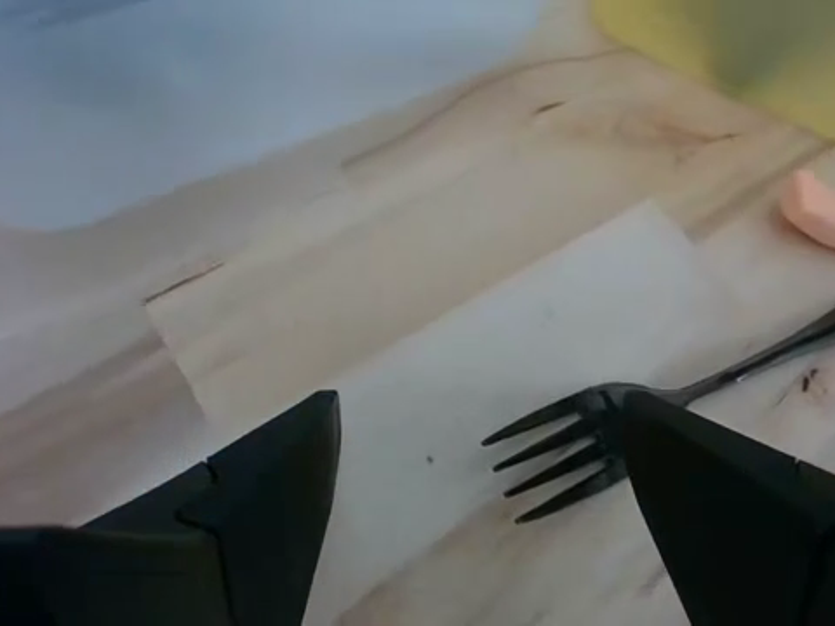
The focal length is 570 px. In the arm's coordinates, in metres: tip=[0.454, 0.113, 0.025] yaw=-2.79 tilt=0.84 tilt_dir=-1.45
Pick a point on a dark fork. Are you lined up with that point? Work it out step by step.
Dark fork: pixel (686, 392)
Spot straight below the gripper: (446, 448)
Offset right in the picture ~ 0.067 m
Offset up in the picture ~ 0.018 m
Picture right, in the arm's axes = (cos(yaw), sin(yaw)) = (cos(-2.79), sin(-2.79)) = (-0.939, -0.344)
Picture up, in the arm's axes = (-sin(yaw), cos(yaw)) = (0.344, -0.939)
Move = offset right * picture right + offset up * picture up = 0.067 * (-0.939, -0.344) + 0.018 * (0.344, -0.939) = (-0.057, -0.040) m
Goal = tip + move = (0.454, 0.113) + (-0.057, -0.040) = (0.397, 0.073) m
Distance to move = sqrt((-0.057)**2 + (-0.040)**2) = 0.070 m
Lined up (within 0.02 m)? 0.070 >= 0.02, so no
